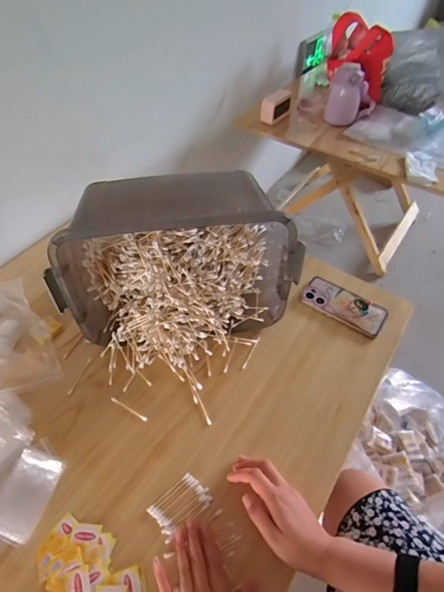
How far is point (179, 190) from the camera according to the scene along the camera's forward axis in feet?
2.054

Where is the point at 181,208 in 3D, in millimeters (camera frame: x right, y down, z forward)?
(-73, -155, 635)

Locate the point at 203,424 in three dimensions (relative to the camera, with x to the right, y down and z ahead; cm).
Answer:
(-3.0, 20.6, 57.4)

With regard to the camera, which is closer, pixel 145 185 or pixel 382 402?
pixel 145 185

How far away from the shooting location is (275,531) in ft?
1.413

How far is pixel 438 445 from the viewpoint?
103.6 centimetres

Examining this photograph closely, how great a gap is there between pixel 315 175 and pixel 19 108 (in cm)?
149.5

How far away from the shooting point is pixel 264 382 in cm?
60.7

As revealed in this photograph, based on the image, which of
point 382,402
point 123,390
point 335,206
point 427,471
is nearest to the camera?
point 123,390

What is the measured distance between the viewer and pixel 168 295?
2.024ft

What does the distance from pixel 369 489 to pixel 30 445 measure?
52.5cm

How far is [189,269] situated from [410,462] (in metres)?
0.776

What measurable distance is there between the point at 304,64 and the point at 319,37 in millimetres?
125

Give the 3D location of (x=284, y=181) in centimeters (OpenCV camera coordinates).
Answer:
(33.8, -61.8, 193.0)

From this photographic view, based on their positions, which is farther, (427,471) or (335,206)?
(335,206)

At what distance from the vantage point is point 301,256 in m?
0.610

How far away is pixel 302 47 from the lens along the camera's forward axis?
152.6 centimetres

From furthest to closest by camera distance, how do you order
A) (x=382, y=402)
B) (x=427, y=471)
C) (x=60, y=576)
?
(x=382, y=402)
(x=427, y=471)
(x=60, y=576)

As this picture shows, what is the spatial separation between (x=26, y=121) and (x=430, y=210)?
176.6 cm

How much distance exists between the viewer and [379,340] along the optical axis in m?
0.673

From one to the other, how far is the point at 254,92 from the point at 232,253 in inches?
37.85

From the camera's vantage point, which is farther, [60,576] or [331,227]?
[331,227]

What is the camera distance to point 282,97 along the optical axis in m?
1.225
